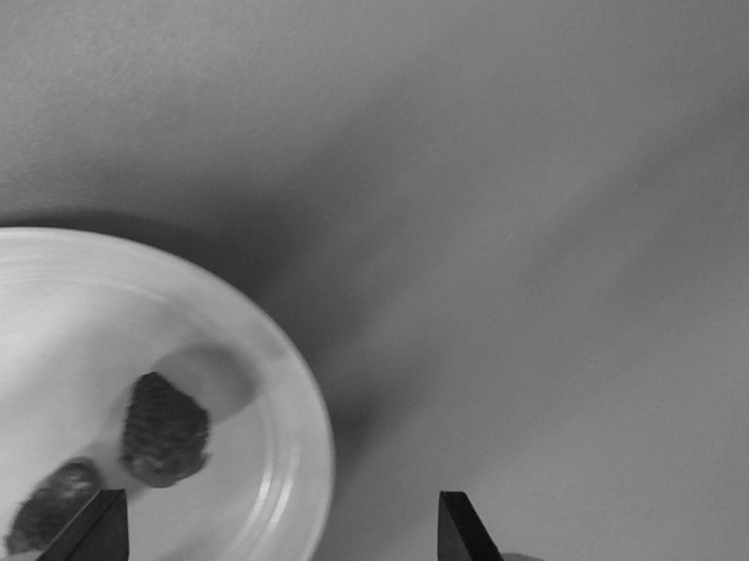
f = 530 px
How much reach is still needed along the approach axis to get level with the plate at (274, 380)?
3.7 centimetres

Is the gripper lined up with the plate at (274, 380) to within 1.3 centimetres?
nope

